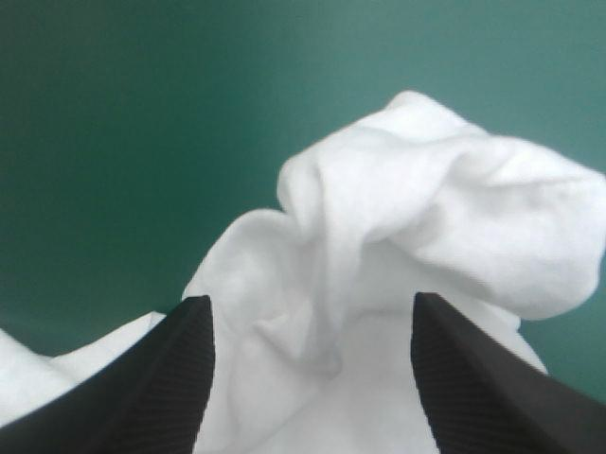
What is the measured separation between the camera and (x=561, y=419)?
0.216 ft

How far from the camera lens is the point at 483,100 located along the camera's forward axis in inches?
6.75

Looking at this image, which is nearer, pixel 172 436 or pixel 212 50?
pixel 172 436

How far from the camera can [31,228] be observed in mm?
216

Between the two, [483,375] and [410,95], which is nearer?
[483,375]

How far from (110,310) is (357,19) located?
16.2 cm

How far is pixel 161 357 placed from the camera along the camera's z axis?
8.8 cm

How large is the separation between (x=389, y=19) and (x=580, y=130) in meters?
0.079

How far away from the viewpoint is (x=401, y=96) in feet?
0.580

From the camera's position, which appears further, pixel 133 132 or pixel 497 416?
pixel 133 132

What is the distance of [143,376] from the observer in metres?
0.081

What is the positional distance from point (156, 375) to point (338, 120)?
0.411 feet

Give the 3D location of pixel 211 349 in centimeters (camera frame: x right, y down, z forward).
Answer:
(-2.3, 3.7, 11.9)

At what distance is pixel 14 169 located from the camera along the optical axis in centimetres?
21.7

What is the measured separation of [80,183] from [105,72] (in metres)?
0.050

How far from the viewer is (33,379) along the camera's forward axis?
0.672ft

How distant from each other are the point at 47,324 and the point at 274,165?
130mm

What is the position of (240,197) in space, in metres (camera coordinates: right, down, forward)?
(-0.026, -0.003, 0.193)

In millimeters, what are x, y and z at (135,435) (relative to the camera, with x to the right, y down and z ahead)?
(-25, 35, 72)

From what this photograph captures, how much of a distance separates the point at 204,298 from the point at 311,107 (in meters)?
0.097

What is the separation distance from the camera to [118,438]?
0.066 m
